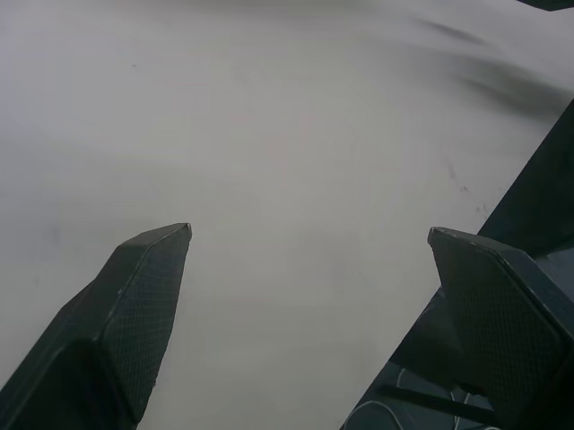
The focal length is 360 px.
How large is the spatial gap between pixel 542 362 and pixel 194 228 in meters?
0.10

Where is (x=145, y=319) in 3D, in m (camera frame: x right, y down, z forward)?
(-0.028, 0.021, 0.070)

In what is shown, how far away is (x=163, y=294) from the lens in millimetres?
79

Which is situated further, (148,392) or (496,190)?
(496,190)

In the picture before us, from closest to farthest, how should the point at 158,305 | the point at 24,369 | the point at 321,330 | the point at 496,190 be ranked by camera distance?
the point at 24,369 → the point at 158,305 → the point at 321,330 → the point at 496,190

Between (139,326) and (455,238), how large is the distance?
74mm

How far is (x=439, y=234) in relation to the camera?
0.315ft

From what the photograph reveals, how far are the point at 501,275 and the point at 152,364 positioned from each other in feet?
0.24

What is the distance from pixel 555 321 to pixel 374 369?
2.80 inches

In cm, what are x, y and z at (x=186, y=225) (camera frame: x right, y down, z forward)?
(-2.8, 0.2, 9.7)

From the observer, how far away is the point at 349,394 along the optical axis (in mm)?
110

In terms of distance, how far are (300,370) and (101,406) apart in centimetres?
6.2

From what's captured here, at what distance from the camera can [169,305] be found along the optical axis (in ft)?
0.28

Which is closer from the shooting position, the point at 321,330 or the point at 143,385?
the point at 143,385

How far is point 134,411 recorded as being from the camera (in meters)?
0.06

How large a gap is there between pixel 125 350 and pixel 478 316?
0.07m

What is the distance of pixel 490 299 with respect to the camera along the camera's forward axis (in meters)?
0.07

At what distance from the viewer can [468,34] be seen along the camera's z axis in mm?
283

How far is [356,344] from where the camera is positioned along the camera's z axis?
0.387ft

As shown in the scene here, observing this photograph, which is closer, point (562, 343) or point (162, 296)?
point (562, 343)

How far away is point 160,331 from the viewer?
0.08 metres

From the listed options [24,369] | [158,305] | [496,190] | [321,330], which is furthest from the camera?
[496,190]

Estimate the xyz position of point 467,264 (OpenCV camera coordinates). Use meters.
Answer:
(0.041, 0.011, 0.080)
